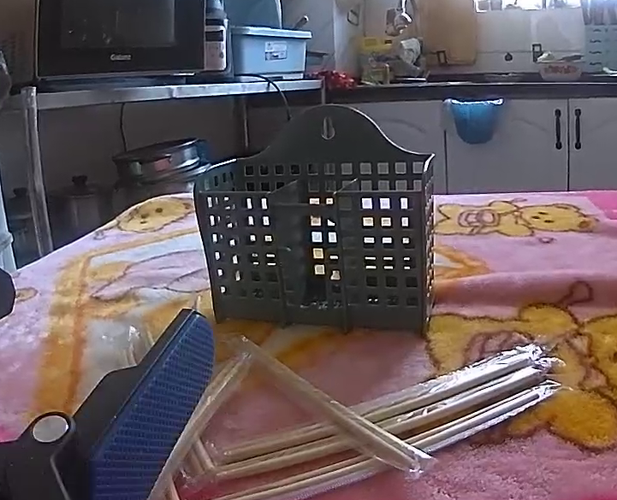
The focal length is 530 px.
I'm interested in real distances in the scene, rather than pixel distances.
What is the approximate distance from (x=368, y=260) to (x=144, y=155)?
1.003m

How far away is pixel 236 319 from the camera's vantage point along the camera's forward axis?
42.7cm

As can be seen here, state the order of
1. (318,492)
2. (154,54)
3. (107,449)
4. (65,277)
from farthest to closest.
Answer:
(154,54)
(65,277)
(318,492)
(107,449)

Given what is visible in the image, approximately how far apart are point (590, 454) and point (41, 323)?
1.444 ft

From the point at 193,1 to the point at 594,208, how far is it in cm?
91.8

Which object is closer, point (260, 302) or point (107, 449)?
point (107, 449)

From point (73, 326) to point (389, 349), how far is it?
0.276 meters

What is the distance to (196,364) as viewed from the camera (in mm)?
112

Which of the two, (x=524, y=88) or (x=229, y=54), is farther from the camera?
(x=524, y=88)

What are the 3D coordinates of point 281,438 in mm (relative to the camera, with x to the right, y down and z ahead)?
(-18, 100, 266)

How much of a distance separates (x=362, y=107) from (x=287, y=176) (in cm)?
142.9

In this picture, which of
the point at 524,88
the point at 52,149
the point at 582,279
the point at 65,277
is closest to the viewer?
the point at 582,279

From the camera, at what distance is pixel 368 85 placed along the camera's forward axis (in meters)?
1.764

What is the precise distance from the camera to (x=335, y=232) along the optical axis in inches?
14.85

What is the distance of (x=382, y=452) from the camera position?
241 mm

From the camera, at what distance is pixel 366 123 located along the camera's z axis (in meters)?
0.411

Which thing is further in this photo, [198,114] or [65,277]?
[198,114]

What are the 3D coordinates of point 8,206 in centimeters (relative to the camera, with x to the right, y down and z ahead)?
(-64.0, -6.5, 98.0)

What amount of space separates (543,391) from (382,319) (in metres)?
0.139

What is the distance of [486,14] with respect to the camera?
6.580 ft

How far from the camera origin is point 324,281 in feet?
1.279

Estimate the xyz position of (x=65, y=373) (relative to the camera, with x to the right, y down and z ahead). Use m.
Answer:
(-0.182, 0.094, 0.352)

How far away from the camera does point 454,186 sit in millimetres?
1708
